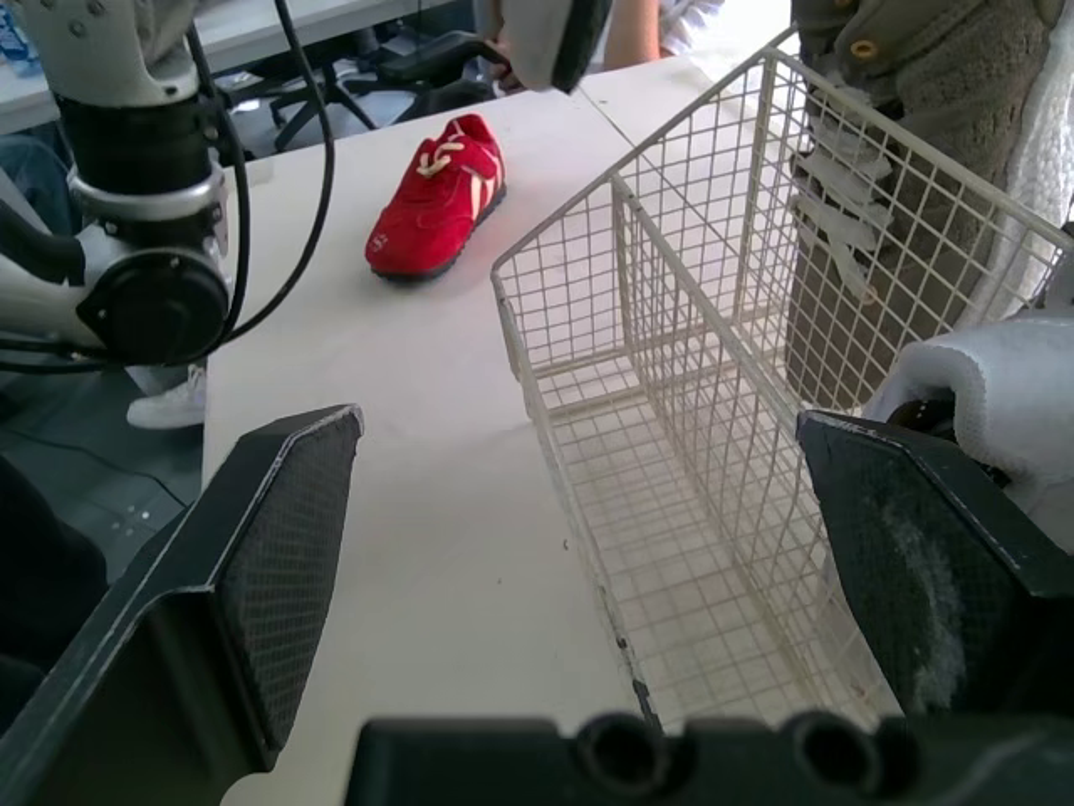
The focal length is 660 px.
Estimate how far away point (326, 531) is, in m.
0.09
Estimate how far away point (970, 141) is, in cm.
21.1
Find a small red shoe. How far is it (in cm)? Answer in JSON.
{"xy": [453, 185], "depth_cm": 50.1}
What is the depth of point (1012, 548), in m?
0.06
